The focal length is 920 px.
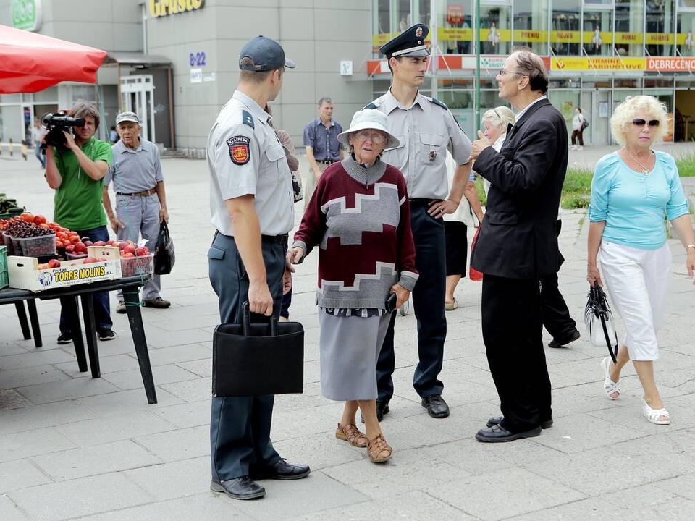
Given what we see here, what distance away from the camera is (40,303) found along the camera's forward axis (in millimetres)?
9549

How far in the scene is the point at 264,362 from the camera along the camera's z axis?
4097 mm

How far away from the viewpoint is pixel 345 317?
4634 mm

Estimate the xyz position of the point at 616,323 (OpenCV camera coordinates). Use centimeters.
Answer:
(225, 53, 763)

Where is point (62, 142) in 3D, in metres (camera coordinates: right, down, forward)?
(-2.31, -0.96, 7.51)

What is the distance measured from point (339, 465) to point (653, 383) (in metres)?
1.90

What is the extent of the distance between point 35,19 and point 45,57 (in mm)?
37931

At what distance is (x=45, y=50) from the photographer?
675 cm

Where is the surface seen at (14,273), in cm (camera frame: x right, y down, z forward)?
(-206, 8, 572)

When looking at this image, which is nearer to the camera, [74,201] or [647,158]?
[647,158]

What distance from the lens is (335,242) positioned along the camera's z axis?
182 inches

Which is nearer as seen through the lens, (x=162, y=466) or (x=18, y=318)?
(x=162, y=466)

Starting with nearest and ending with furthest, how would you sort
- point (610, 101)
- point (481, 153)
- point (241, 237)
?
point (241, 237) < point (481, 153) < point (610, 101)

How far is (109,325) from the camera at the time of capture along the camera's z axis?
776 centimetres

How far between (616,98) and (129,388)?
112ft

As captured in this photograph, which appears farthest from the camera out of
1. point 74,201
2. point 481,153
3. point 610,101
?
point 610,101

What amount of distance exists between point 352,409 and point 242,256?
1.28 meters

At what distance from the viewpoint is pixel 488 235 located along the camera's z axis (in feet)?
16.0

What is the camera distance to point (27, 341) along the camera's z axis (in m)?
7.72

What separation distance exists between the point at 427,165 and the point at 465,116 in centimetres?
2998

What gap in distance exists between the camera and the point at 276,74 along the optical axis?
4233 millimetres

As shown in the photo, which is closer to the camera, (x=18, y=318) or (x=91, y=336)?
(x=91, y=336)

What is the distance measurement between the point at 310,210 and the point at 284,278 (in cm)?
37
